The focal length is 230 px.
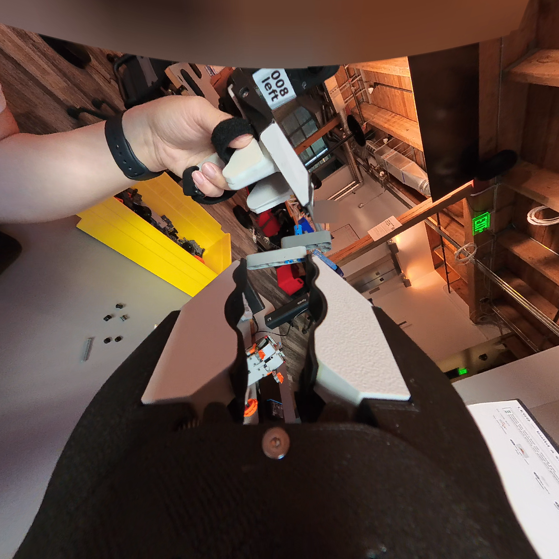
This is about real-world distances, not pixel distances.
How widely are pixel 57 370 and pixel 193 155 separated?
0.299 meters

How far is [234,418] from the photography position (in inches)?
18.19

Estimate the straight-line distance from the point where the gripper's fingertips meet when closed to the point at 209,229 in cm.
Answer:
55.1

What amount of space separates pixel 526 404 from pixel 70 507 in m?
4.906

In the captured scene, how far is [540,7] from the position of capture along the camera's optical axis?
201.9cm

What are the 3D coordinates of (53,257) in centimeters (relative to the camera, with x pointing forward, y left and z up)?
(34.3, 33.2, 3.2)

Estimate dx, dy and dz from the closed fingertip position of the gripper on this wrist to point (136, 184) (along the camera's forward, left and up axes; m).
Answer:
(0.385, 0.326, 0.204)

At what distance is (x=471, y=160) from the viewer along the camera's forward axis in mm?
2899

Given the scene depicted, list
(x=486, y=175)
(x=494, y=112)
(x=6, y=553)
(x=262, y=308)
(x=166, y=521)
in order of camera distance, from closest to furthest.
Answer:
(x=166, y=521)
(x=6, y=553)
(x=262, y=308)
(x=494, y=112)
(x=486, y=175)

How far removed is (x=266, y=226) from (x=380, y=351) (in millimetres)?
4029

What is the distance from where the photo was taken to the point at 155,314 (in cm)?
44.4

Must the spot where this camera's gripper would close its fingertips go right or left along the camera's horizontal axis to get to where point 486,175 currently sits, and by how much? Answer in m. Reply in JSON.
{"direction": "right", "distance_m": 2.507}

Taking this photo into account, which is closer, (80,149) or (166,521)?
(166,521)

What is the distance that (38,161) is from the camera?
244 mm

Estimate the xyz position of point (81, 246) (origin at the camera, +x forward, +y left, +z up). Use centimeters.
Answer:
(38.8, 32.8, 5.4)

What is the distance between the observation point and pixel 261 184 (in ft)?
0.724

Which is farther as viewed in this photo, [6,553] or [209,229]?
[209,229]

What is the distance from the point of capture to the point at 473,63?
2207mm

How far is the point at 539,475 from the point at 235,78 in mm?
685

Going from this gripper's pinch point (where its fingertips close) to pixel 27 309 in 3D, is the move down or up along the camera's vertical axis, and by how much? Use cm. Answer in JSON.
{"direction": "down", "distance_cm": 5.0}

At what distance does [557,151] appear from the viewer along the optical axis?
8.405 ft

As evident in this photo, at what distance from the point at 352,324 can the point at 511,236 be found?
525.2 cm

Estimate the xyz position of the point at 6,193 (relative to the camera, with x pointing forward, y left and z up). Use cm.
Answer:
(24.6, 28.6, 9.1)

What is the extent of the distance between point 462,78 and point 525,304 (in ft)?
10.660

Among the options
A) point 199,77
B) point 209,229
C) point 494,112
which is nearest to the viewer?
point 209,229

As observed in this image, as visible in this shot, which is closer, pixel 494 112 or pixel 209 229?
pixel 209 229

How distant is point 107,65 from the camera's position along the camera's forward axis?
235.1cm
